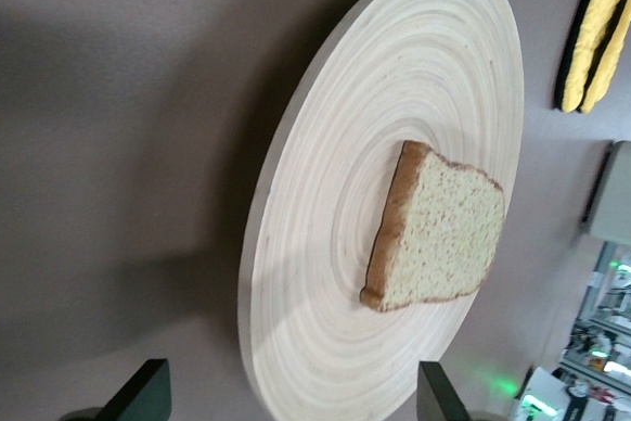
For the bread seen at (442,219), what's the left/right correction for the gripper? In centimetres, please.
My estimate is 10.1 centimetres to the right.
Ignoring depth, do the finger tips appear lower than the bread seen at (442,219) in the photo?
Yes.
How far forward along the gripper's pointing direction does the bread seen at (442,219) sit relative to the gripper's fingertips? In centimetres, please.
About 15.3 centimetres along the axis.
